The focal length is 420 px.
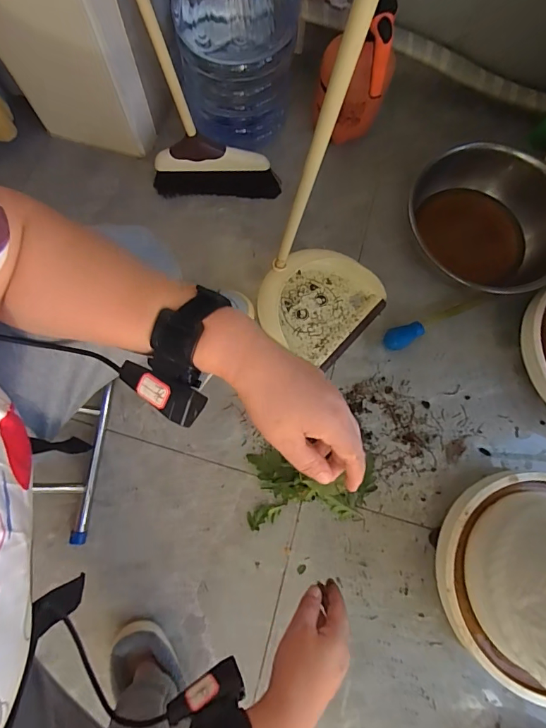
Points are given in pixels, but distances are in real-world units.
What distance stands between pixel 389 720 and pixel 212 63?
1.201 metres

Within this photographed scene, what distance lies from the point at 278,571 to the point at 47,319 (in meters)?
0.668

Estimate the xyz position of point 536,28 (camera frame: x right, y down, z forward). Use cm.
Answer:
(52.3, -67.7, 81.6)

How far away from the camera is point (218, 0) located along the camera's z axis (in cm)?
77.4

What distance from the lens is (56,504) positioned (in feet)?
2.677

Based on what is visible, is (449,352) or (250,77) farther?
(449,352)

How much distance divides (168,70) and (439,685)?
1261mm

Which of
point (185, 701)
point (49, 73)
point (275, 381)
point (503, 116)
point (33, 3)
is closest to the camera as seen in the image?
point (275, 381)

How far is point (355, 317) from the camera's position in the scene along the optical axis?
0.894 meters

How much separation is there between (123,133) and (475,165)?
2.697 feet

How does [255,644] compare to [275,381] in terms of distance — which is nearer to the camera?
[275,381]

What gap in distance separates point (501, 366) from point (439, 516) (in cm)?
31.9

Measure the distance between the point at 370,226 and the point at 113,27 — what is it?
68.6cm

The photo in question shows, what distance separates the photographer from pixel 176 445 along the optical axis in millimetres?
848

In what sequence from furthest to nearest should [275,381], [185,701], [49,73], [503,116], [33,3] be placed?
[503,116], [49,73], [33,3], [185,701], [275,381]

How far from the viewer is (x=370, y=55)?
0.700 m

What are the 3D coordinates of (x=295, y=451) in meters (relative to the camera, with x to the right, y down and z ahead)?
(0.015, 0.062, 0.325)

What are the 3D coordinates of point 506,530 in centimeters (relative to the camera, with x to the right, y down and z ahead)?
(35.6, 24.9, 70.7)

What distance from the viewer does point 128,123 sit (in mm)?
965

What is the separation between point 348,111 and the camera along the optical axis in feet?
2.726

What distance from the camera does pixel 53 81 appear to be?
2.845ft

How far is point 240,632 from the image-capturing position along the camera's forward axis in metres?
0.793
